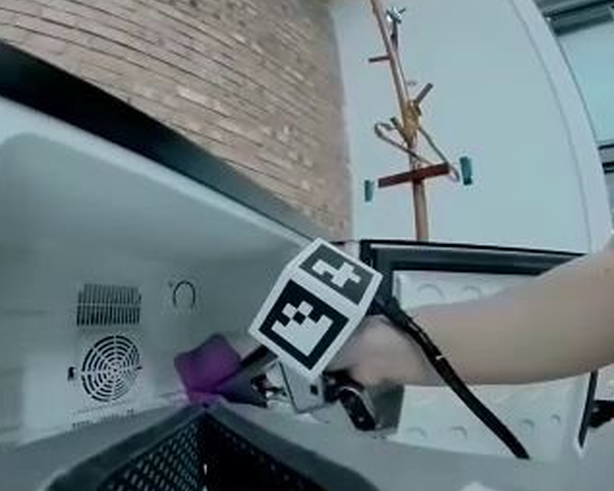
Is the cloth seen at 209,368 more remote from the camera than the point at 329,461? (yes/no)
Answer: yes
Is the point at 250,144 or the point at 24,118 the nearer one? Answer in a sentence.
Answer: Measured from the camera, the closer of the point at 250,144 and the point at 24,118 is the point at 24,118.
Does the camera see the point at 302,325 at a greater distance than the point at 346,147? (yes/no)
Answer: no
How far would I have to move to get from the point at 250,144 to the cloth seen at 209,368 in a straight line? A rough figure will do. Answer in a sentence.
Answer: The actual distance between the point at 250,144 and the cloth seen at 209,368 is close to 948 mm.
Please compute the straight-line distance between the point at 302,325 and the point at 24,118. A rough figure will do. Answer in a sentence.
Answer: The actual distance between the point at 302,325 and the point at 24,118 is close to 192 mm.
Let me know whether the point at 296,346 is farther from the camera than 90 mm. (yes/no)
Answer: yes
